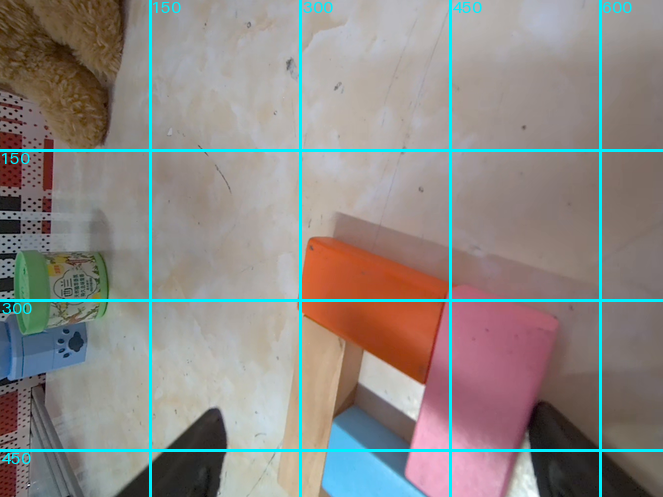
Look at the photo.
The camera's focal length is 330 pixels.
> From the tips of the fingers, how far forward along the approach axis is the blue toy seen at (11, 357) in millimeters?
167
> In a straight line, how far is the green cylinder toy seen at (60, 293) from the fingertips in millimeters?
323
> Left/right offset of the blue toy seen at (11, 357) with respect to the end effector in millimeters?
339 to the left
